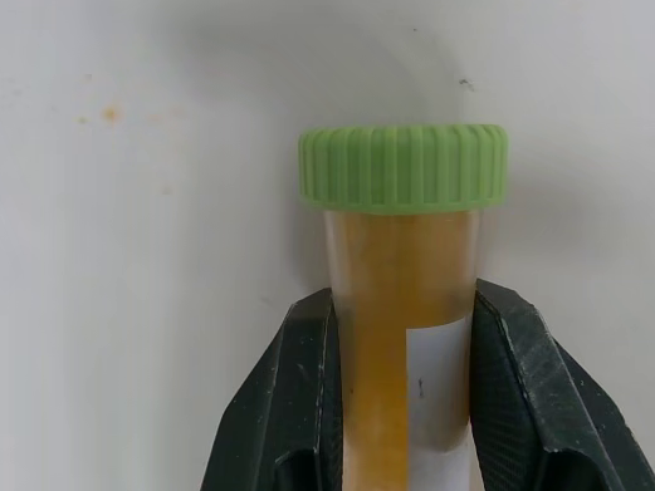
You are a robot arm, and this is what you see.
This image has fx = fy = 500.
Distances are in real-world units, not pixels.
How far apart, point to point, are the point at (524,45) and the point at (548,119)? 1.4 centimeters
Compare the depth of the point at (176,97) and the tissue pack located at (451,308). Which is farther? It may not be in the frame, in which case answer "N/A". N/A
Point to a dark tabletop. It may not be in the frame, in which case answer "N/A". N/A
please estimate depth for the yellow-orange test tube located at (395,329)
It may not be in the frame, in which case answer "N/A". 7.8 centimeters
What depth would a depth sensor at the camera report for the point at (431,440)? 8.1 centimeters
